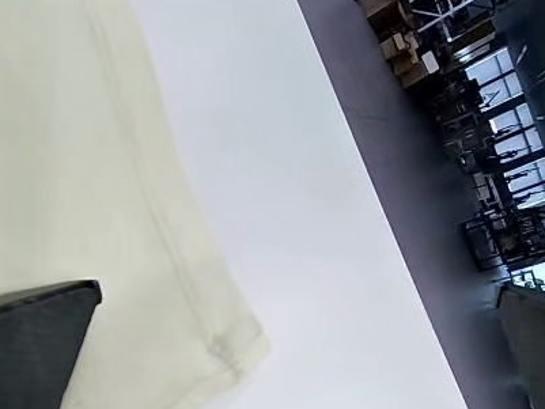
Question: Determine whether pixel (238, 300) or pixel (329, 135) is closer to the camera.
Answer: pixel (238, 300)

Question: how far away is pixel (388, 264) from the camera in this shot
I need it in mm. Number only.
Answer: 281

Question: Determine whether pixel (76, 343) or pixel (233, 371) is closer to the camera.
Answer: pixel (76, 343)

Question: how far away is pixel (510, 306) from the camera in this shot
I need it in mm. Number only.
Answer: 86

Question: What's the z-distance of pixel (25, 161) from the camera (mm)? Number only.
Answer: 112

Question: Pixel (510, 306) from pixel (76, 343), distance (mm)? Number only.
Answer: 93

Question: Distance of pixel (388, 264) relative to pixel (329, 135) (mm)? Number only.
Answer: 97

